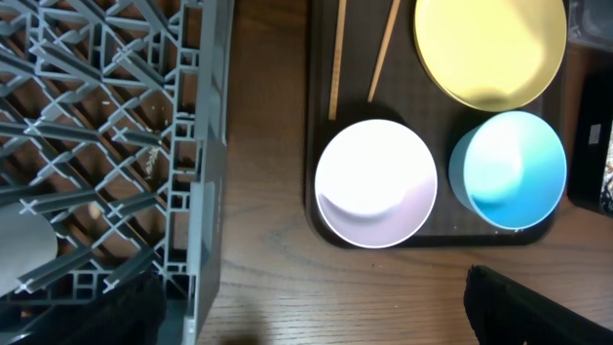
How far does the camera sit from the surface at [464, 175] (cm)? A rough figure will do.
32 cm.

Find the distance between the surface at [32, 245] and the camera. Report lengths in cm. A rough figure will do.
26 cm.

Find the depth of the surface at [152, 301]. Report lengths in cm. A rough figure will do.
9 cm.

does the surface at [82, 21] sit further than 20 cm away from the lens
Yes.

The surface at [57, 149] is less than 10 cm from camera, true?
No.

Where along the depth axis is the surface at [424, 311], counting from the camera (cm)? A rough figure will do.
36 cm.

